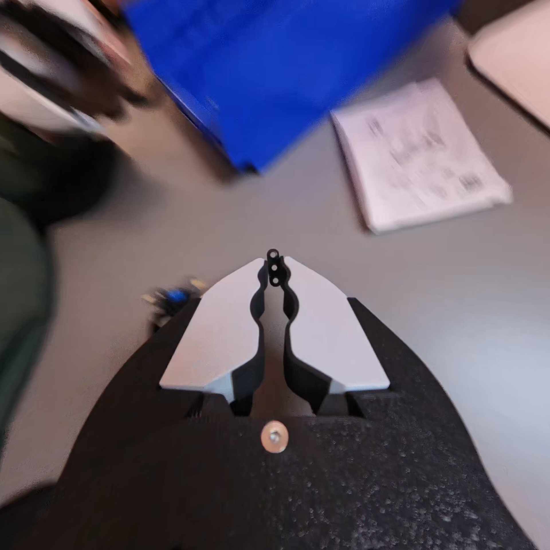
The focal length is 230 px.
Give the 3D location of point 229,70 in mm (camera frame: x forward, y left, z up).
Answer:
(156, 31, 138)

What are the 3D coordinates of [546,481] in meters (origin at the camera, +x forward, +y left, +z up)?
(0.119, -0.140, -0.106)

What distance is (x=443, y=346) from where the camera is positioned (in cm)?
15.2

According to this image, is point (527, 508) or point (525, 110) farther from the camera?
point (525, 110)

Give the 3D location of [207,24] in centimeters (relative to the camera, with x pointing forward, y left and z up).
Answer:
(28.1, 8.2, 30.5)

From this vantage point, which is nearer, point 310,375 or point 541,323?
point 310,375

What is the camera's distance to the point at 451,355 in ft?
0.488

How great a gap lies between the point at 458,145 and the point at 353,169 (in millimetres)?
81

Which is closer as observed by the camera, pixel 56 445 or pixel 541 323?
pixel 541 323

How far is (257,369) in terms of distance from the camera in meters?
0.072

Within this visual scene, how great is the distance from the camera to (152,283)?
0.247m

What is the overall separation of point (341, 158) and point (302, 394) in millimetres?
220

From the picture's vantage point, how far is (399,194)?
0.605 feet

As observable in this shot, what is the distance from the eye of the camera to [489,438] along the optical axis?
5.14 inches

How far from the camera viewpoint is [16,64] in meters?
0.147

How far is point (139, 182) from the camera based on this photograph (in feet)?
1.026

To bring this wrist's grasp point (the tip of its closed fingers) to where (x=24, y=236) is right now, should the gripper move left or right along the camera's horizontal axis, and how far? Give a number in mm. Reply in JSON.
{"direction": "left", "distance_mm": 317}

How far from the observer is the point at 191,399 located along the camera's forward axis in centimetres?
6.0

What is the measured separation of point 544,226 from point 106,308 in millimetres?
389

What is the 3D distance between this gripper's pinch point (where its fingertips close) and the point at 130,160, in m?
0.326

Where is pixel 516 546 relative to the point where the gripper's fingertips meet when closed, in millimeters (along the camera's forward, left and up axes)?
(-105, -41, -55)

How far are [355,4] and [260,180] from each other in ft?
0.483

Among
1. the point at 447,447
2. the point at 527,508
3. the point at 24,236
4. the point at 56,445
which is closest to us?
the point at 447,447

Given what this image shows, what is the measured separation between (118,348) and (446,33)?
46.0 cm

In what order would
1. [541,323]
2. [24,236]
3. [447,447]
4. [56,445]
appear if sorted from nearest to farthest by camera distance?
[447,447], [541,323], [56,445], [24,236]

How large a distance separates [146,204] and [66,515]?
0.310 m

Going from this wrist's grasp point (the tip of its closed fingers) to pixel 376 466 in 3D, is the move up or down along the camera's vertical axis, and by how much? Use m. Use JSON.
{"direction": "down", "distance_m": 0.046}
